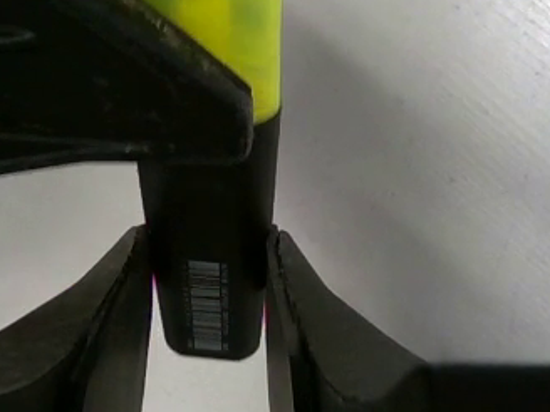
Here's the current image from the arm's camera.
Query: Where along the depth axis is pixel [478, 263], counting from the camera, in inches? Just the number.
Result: 11.3
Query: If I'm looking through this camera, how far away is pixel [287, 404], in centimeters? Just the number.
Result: 9.1
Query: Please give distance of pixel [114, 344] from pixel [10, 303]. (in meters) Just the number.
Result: 0.364
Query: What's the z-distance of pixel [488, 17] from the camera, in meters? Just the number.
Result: 0.270
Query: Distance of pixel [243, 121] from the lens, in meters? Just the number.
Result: 0.101
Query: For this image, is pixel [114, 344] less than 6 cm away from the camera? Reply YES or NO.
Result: NO.
